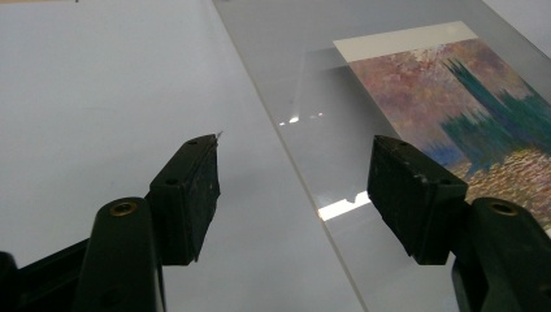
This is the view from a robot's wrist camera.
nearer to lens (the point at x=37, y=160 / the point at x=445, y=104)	The point at x=37, y=160.
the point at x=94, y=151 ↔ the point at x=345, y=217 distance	15.6 centimeters.
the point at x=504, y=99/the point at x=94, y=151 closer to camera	The point at x=94, y=151.
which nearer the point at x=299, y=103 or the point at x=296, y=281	The point at x=296, y=281.
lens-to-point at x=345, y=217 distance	18.1 centimeters.
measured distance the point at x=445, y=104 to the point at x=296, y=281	14.6 centimeters.
